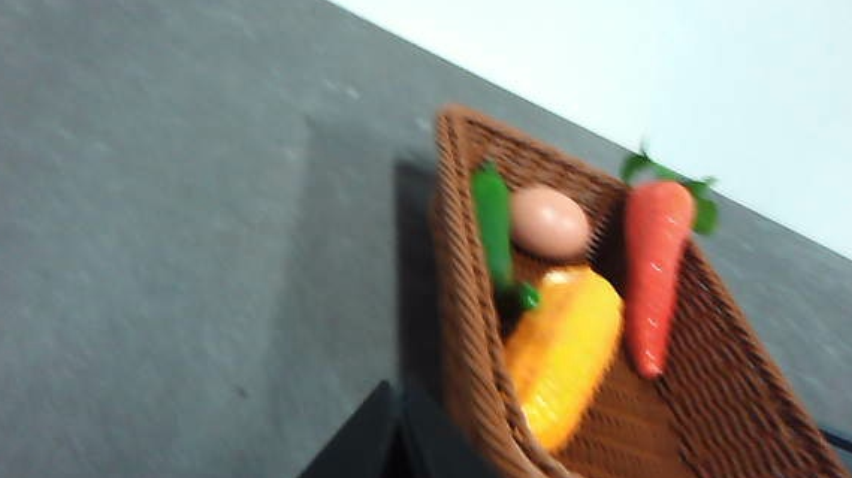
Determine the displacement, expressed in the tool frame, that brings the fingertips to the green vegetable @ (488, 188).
5.3 cm right, 4.6 cm down, 29.0 cm forward
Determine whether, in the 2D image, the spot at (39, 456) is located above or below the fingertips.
below
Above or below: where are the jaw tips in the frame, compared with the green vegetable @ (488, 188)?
below
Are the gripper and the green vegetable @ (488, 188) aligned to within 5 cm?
no
